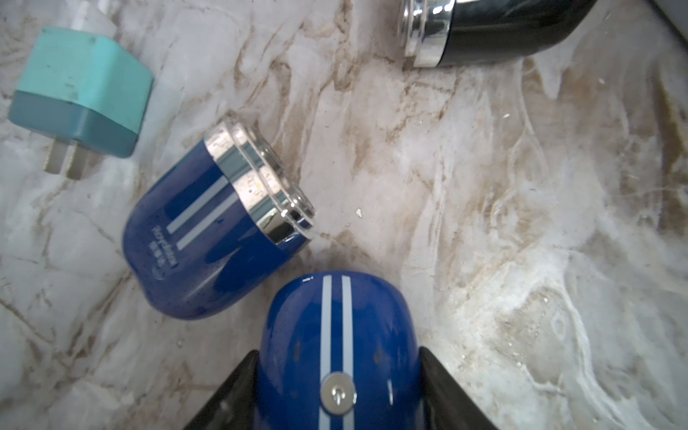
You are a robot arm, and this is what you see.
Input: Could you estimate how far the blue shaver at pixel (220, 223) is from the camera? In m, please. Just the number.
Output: 0.082
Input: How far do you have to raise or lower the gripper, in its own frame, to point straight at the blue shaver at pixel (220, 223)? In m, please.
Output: 0.051 up
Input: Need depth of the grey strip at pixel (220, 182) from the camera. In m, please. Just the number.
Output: 0.084
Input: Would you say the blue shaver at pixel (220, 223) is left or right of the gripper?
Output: left
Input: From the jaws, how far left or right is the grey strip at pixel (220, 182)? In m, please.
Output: 0.041 to the left
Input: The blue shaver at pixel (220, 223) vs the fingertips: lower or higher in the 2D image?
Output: higher
